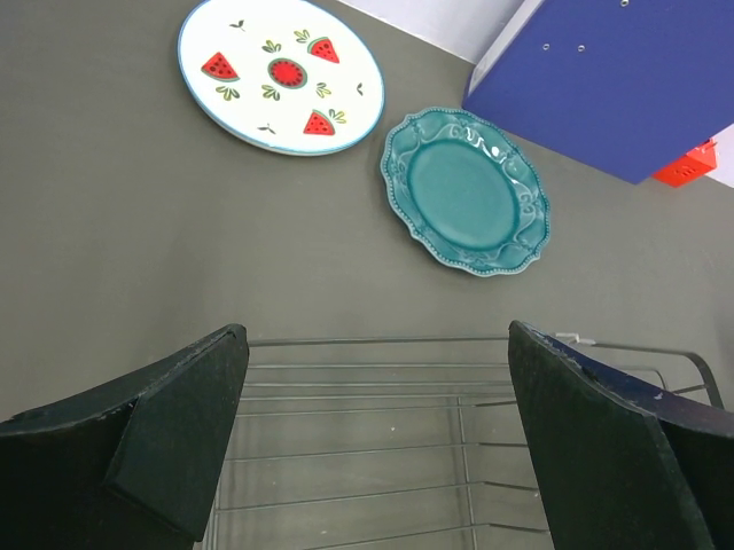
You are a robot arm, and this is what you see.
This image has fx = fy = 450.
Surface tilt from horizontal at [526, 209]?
24°
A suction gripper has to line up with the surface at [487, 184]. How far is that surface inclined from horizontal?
1°
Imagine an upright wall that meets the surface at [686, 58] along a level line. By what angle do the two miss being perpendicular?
89°
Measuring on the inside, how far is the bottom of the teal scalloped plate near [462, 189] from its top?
17 millimeters
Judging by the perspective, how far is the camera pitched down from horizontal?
60°
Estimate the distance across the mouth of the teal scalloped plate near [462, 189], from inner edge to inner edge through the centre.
185 millimeters
